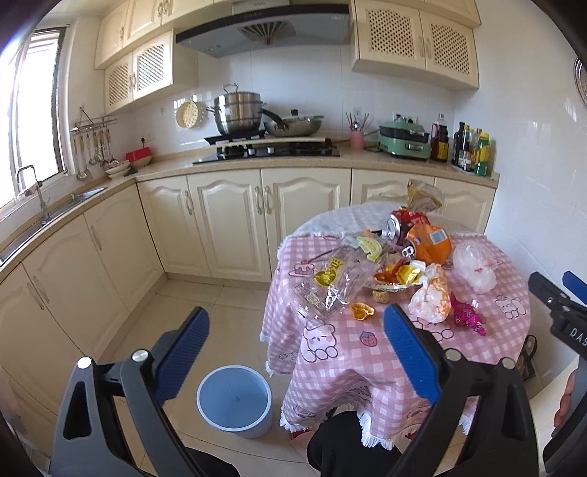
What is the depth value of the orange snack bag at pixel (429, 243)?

~39.1 cm

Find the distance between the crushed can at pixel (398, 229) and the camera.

~44.1 cm

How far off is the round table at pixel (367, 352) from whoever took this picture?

~25.2 cm

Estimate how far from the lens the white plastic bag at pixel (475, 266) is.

~32.4 cm

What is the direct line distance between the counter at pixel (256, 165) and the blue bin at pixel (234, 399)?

~101.5 cm

